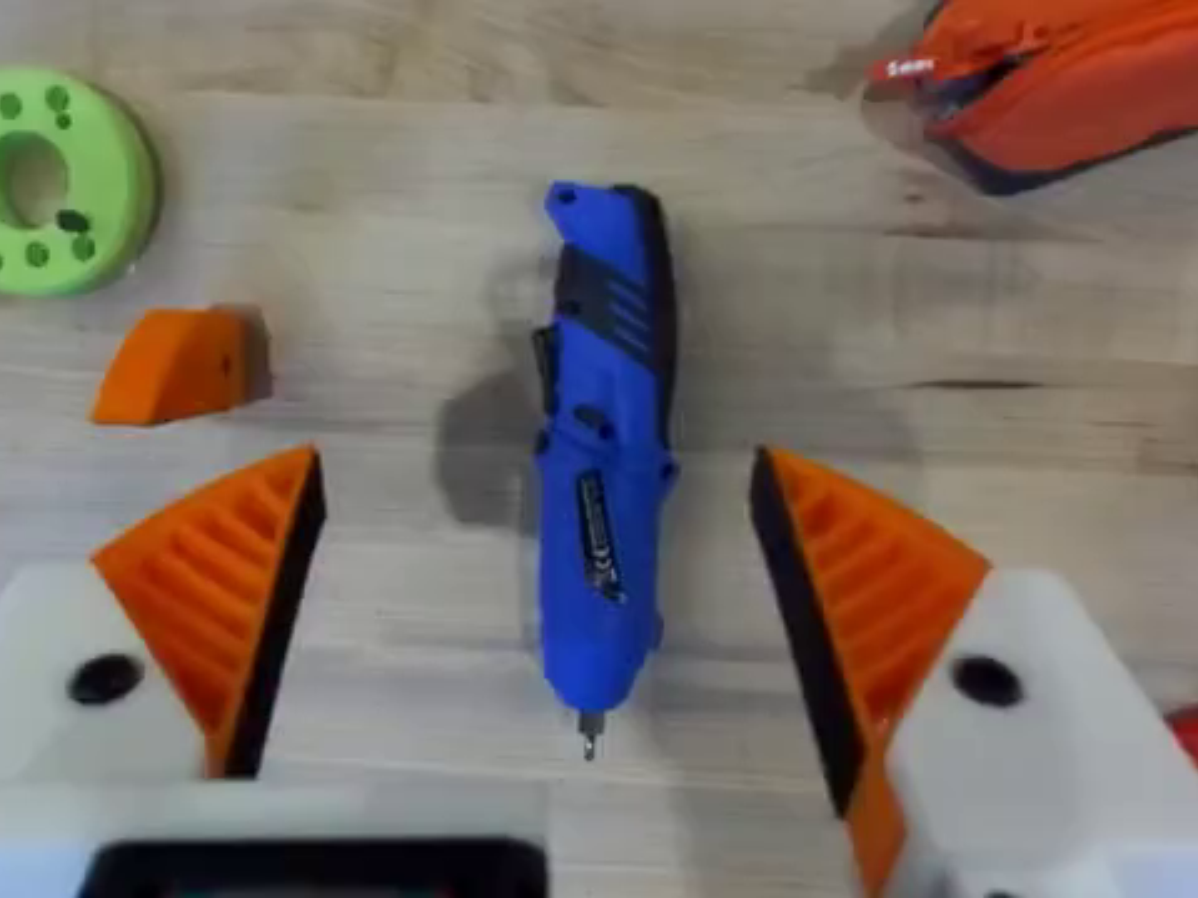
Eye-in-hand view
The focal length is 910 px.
Operator: To grasp the blue screwdriver, what opening width is needed? (Unit: meters) Answer in JSON.
Robot: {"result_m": 0.053}
Operator: Longest side of the blue screwdriver — how long? (Unit: meters) Answer in JSON.
Robot: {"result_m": 0.200}
